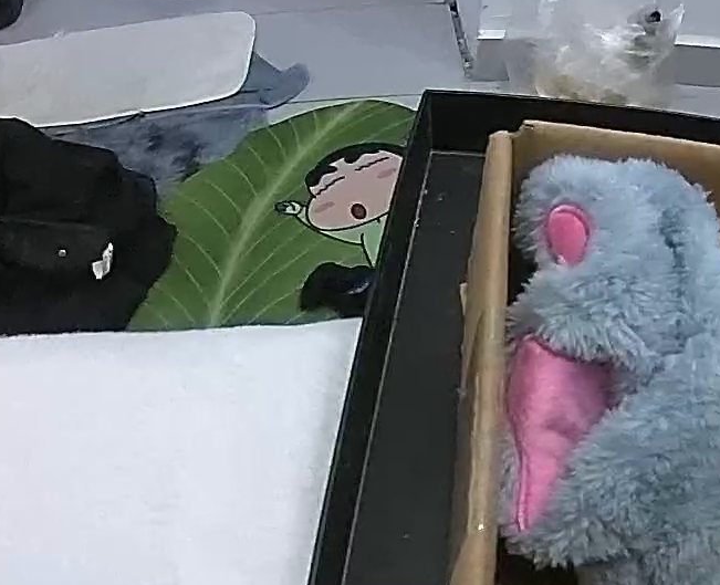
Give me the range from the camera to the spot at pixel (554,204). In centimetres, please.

22 cm.

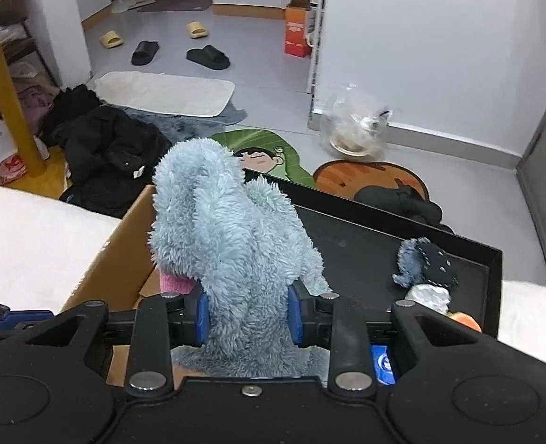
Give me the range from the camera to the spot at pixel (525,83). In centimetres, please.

95 cm.

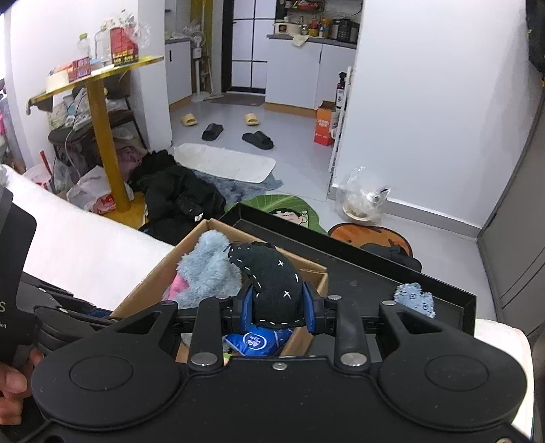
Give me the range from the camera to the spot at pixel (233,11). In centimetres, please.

204 cm.

